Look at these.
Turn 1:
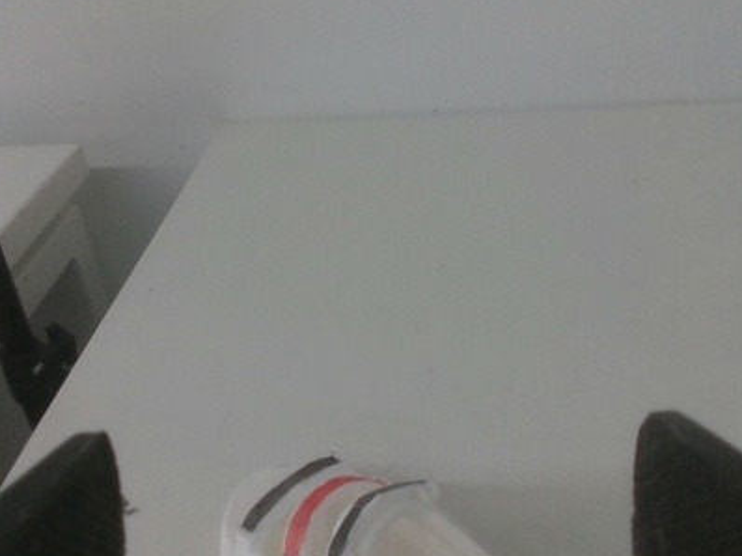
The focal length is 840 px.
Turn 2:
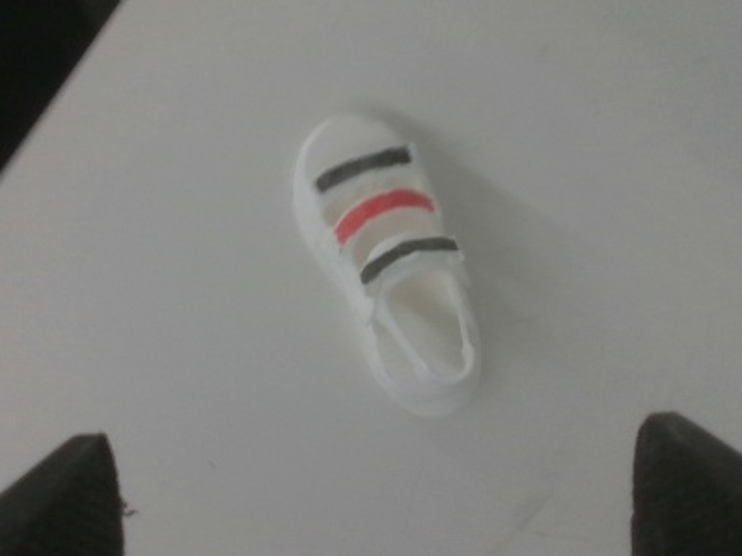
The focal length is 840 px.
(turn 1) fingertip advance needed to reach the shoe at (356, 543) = 10 centimeters.
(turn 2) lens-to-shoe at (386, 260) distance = 31 centimeters.
